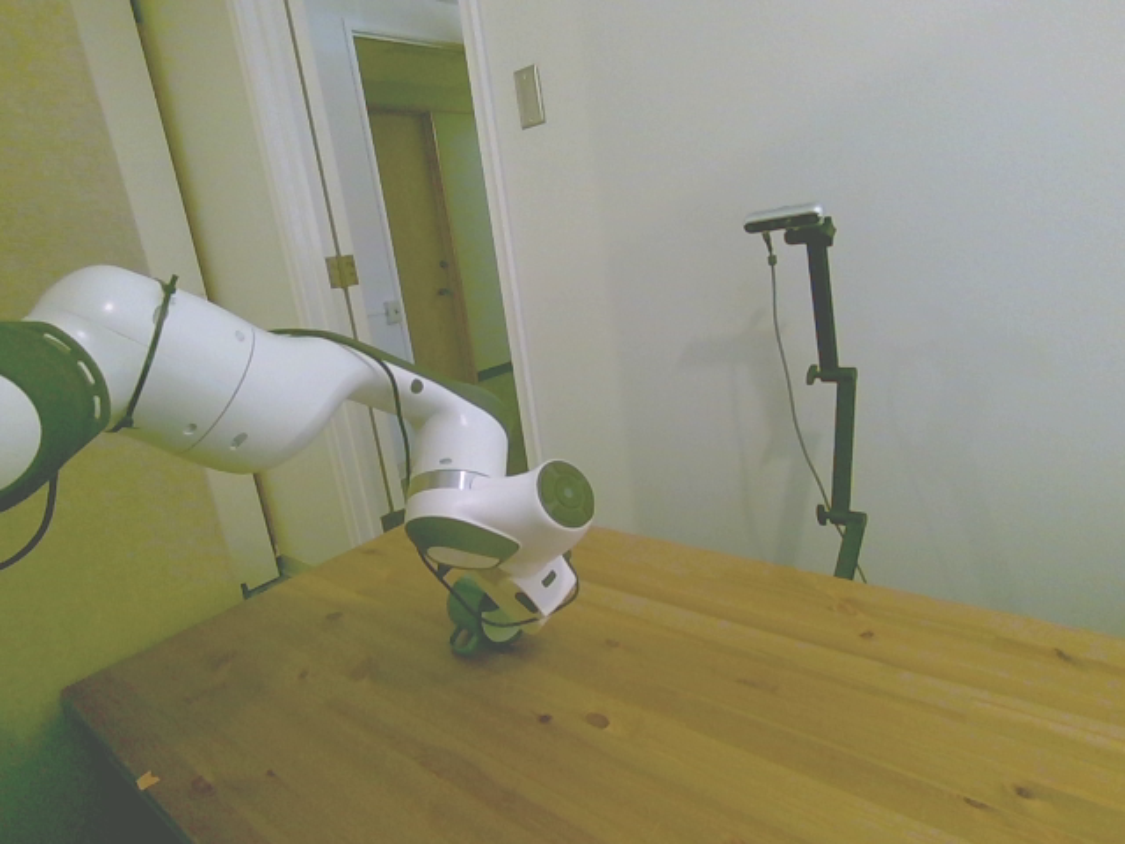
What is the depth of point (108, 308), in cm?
41.9
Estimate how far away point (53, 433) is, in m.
0.359
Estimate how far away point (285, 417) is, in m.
0.496
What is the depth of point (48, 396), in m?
0.357
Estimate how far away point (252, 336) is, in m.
0.489
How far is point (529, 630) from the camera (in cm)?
81.8
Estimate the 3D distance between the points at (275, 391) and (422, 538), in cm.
21.3
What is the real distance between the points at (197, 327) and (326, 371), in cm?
10.5
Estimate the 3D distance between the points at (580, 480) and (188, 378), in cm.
35.3
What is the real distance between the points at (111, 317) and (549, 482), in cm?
36.6
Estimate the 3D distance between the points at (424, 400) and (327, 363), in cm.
12.7
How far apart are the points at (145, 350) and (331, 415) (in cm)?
14.4
